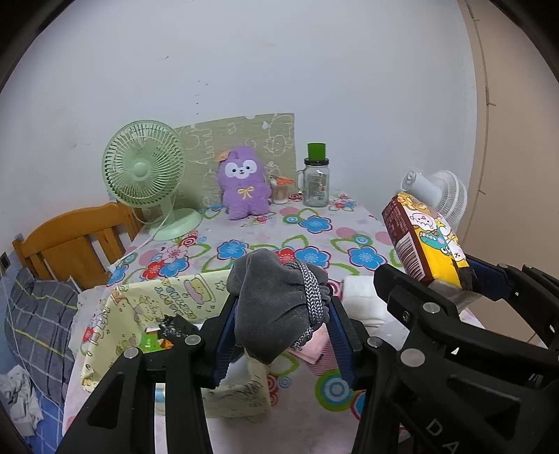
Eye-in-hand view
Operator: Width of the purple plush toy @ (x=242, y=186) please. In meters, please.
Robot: 0.134 m
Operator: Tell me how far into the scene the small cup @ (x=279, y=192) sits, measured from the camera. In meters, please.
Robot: 0.662 m
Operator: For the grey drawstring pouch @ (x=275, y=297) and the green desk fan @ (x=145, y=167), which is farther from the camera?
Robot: The green desk fan
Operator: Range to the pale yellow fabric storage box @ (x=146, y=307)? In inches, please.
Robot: 10.2 in
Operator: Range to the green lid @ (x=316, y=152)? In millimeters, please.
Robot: 567 mm
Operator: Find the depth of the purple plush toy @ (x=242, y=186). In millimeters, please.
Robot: 584 mm
